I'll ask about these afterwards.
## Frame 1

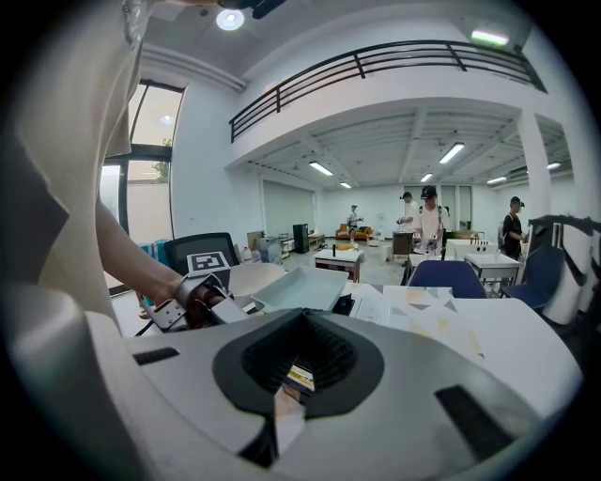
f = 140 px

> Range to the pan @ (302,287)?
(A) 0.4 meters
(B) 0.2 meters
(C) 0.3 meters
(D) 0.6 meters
(A)
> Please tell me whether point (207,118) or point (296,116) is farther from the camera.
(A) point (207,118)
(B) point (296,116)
(A)
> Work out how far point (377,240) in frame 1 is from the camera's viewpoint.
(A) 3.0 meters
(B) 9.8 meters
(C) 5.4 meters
(C)
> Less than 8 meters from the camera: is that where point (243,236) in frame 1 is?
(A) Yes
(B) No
(A)
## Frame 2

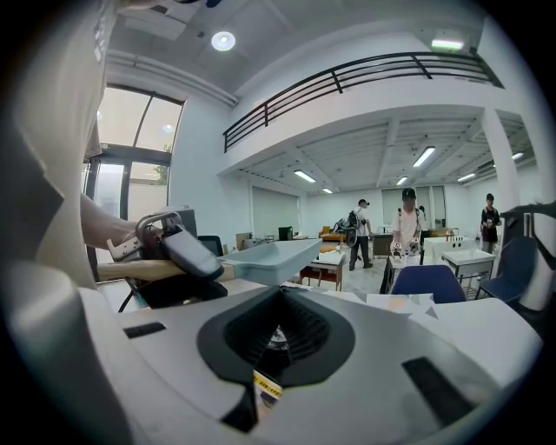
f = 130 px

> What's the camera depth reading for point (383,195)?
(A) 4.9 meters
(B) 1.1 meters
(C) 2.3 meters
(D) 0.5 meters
(A)
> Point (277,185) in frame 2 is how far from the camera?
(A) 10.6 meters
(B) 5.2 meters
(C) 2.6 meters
(B)
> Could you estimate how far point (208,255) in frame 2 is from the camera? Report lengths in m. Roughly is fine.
0.1 meters
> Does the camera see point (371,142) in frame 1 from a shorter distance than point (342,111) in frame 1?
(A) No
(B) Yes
(A)
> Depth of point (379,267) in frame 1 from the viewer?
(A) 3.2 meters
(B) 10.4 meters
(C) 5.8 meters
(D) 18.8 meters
(A)
